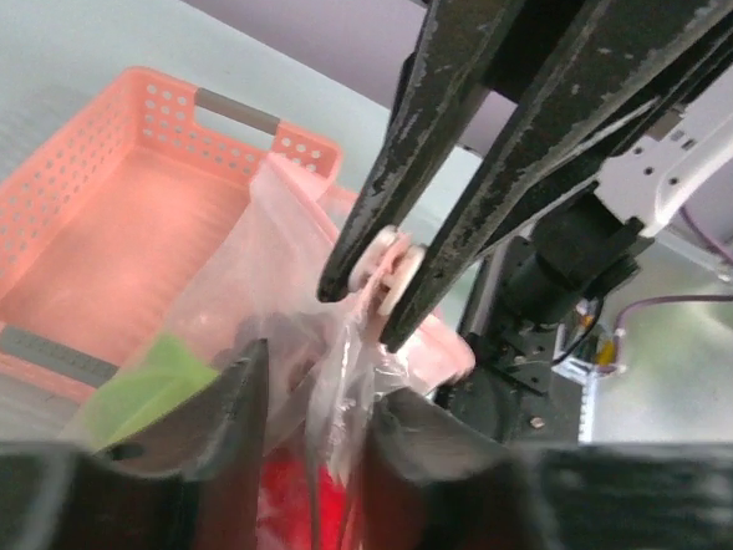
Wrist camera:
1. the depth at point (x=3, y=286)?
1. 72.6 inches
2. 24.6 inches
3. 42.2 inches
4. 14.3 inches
4
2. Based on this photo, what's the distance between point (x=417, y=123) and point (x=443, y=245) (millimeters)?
22 millimeters
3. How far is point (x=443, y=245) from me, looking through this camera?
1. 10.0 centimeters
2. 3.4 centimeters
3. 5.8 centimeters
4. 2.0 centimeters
1
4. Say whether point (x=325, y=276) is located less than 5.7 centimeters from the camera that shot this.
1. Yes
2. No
2
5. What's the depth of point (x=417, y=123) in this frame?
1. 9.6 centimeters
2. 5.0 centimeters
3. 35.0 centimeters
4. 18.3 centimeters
1
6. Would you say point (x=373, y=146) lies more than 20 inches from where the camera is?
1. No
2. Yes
2
